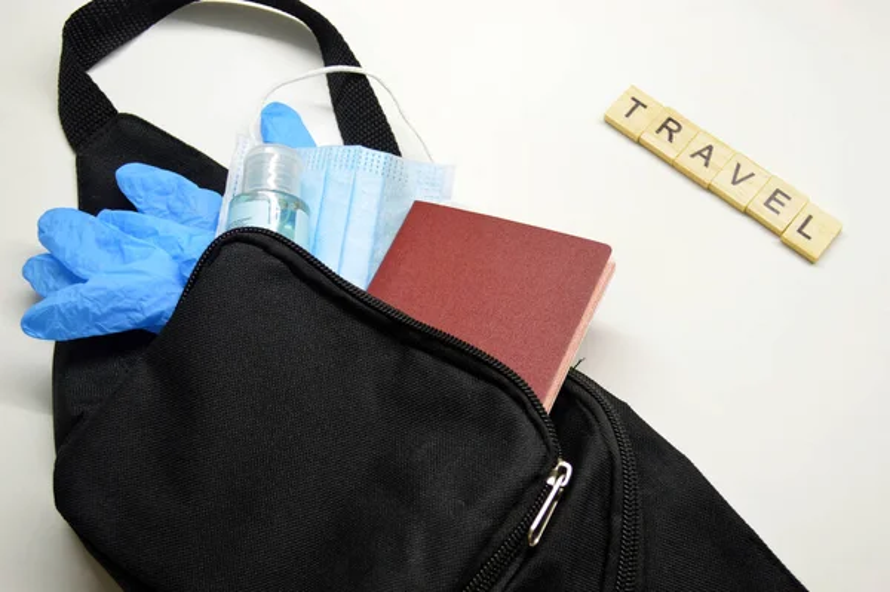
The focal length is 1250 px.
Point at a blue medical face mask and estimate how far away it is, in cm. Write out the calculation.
Pixel: (353, 198)
Opposite edges: (229, 177), (445, 201)
Apparent size = √((445 - 229)² + (201 - 177)²) = 217 px
True size ≈ 9.6 cm
Depth = focal length × true size / apparent size = 1250 × 9.6 / 217 = 55.3 cm
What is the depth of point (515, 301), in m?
0.51
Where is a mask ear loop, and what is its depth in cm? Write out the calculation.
Pixel: (335, 71)
Opposite edges: (267, 92), (401, 106)
Apparent size = √((401 - 267)² + (106 - 92)²) = 135 px
True size ≈ 6.3 cm
Depth = focal length × true size / apparent size = 1250 × 6.3 / 135 = 58.3 cm
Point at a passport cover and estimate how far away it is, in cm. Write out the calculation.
Pixel: (499, 288)
Opposite edges: (392, 247), (588, 324)
Apparent size = √((588 - 392)² + (324 - 247)²) = 211 px
True size ≈ 8.6 cm
Depth = focal length × true size / apparent size = 1250 × 8.6 / 211 = 50.9 cm
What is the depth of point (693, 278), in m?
0.58
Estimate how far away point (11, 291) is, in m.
0.54
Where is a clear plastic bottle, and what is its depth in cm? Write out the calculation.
Pixel: (272, 193)
Opposite edges: (264, 144), (279, 233)
Apparent size = √((279 - 264)² + (233 - 144)²) = 90 px
True size ≈ 3.8 cm
Depth = focal length × true size / apparent size = 1250 × 3.8 / 90 = 52.8 cm
